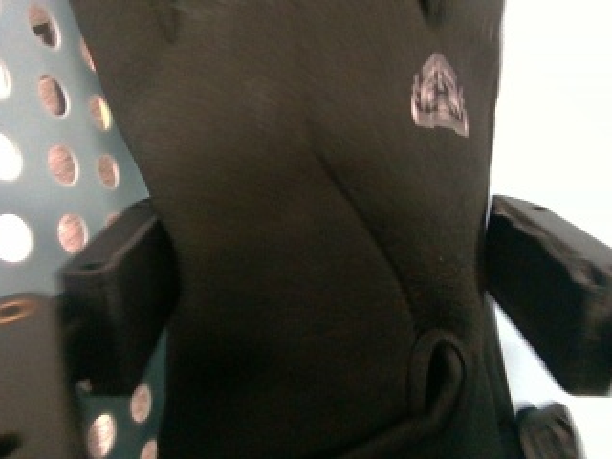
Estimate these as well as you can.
Along the camera's viewing axis, the surface at (285, 318) is 74 millimetres out.
From where the picture was taken, the surface at (165, 230) is about 75 millimetres away.
Along the camera's viewing axis, the surface at (293, 188) is 70 millimetres out.
The photo places the surface at (368, 75) at a depth of 68 millimetres.
Relative to the camera, the surface at (375, 33) sits at a depth of 68 millimetres.
In this image, the depth of the surface at (421, 169) is roughly 71 millimetres.
